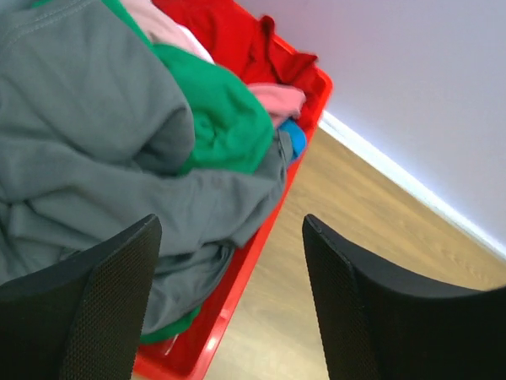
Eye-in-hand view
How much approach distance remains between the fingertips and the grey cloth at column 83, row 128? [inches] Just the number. 3.7
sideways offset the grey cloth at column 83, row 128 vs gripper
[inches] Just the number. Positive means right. -4.1
